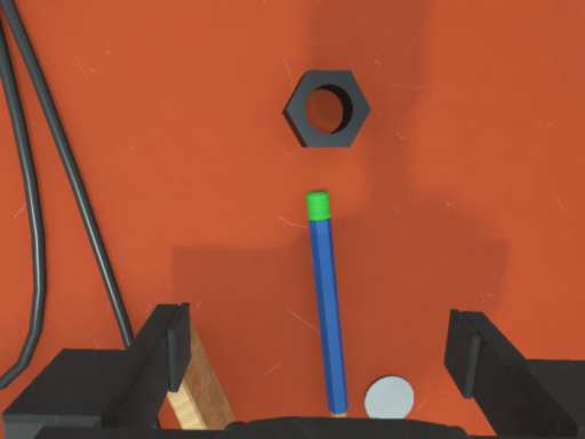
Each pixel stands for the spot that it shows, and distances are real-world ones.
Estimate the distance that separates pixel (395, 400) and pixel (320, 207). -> 9.0 cm.
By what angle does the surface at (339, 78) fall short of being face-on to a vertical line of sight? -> 1 deg.
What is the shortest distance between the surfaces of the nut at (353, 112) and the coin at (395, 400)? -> 9.6 cm.
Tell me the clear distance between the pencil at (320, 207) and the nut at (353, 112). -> 1.6 cm.
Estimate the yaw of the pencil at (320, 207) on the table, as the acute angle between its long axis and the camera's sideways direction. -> 84 deg.
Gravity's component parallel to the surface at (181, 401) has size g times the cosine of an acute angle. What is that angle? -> 90 deg.
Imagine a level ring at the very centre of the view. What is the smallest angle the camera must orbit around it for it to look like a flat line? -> 78 deg.
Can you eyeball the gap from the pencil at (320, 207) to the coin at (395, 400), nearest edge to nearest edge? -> 0.8 cm.
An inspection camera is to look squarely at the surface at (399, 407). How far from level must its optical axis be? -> 90 deg.
